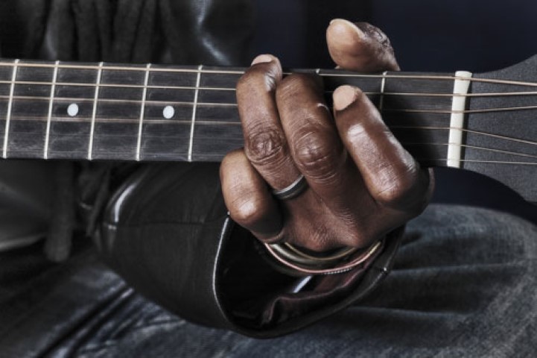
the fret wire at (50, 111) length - 5.2 cm
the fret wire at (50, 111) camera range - 64.3 cm
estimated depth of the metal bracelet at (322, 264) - 63.3 cm
